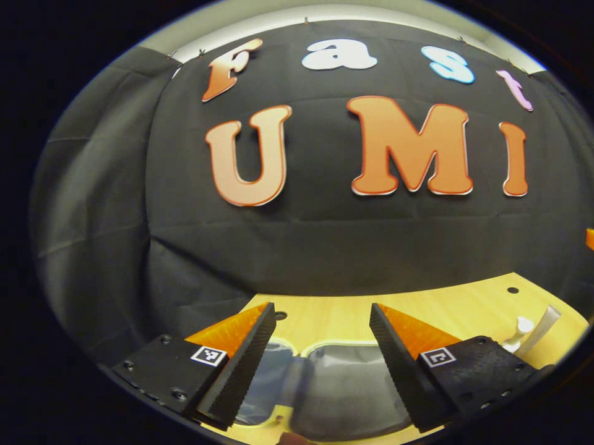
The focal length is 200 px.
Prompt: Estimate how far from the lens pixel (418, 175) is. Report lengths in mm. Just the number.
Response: 480

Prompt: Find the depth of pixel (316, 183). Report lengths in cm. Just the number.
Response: 55.7

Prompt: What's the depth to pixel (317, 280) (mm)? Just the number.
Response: 653

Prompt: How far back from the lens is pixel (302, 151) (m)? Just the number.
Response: 0.542

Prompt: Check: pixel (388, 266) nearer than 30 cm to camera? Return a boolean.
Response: False

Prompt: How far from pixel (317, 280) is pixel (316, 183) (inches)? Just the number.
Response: 14.6

